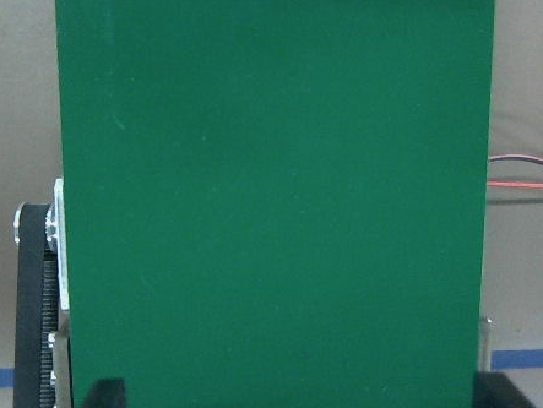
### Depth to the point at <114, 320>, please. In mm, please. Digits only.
201

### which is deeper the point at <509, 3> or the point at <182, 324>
point at <509, 3>

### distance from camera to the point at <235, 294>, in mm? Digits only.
203

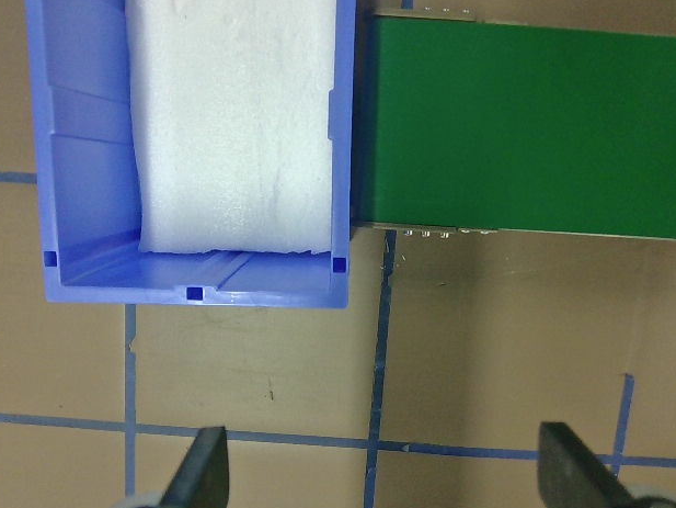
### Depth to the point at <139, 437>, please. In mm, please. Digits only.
498

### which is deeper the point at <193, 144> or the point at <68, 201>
point at <193, 144>

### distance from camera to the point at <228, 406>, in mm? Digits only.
490

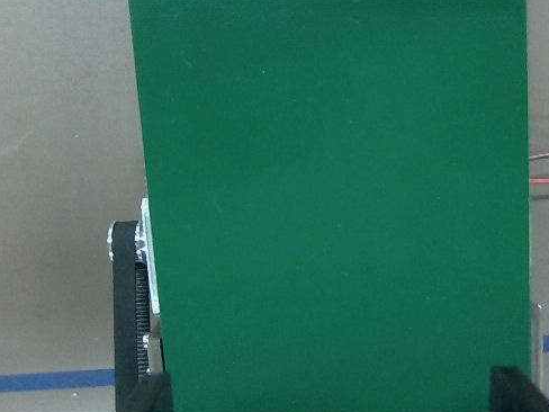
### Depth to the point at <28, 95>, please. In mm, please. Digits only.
270

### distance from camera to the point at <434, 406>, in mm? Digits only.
213

